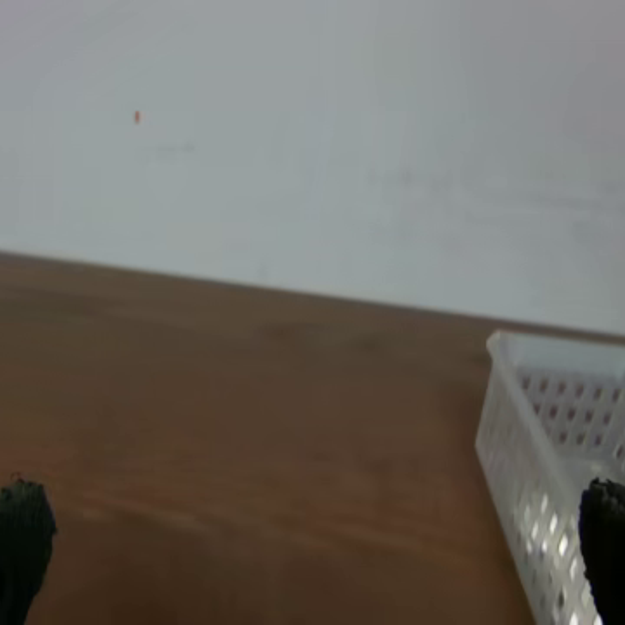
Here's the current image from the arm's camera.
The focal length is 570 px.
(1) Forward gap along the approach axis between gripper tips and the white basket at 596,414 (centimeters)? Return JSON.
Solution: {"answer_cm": 27.0}
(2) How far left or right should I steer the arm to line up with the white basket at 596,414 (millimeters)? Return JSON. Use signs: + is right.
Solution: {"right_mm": 213}
